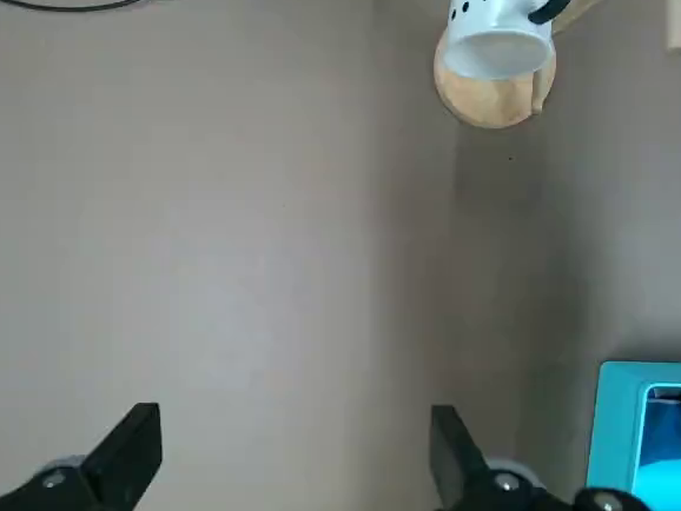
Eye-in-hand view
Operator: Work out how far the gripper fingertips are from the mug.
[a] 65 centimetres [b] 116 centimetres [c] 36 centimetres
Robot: c
